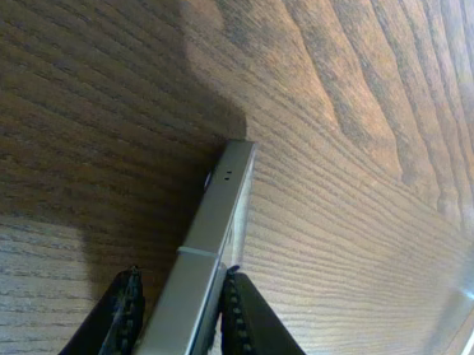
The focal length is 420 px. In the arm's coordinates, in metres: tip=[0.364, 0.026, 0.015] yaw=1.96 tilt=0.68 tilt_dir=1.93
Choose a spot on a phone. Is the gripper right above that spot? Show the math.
Phone: at (212, 206)
Spot straight below the gripper: (192, 295)
Error right in the image ≈ 0.012 m
Error up in the image ≈ 0.014 m
Image right, in the arm's axes = (cos(yaw), sin(yaw)) = (cos(1.96), sin(1.96)) = (-0.379, 0.925)
Image up, in the arm's axes = (-sin(yaw), cos(yaw)) = (-0.925, -0.379)
Move = error right × image right + error up × image up = 0.012 × (-0.379, 0.925) + 0.014 × (-0.925, -0.379) = (-0.017, 0.006) m
Goal = tip + move = (0.364, 0.026) + (-0.017, 0.006) = (0.347, 0.032) m
Distance to move = √((-0.017)² + 0.006²) = 0.018 m
Lined up (within 0.02 m)? 0.018 < 0.02, so yes
